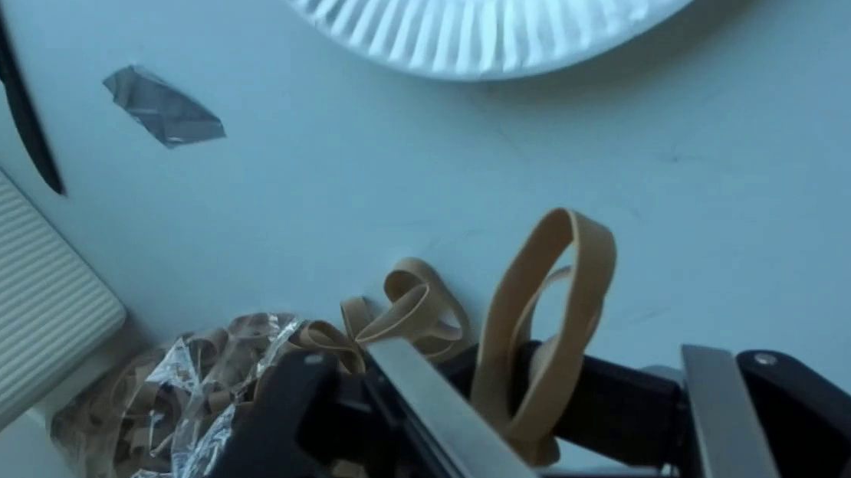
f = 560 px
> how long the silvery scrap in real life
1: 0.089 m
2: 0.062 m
2
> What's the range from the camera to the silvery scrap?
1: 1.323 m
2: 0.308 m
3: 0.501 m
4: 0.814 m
2
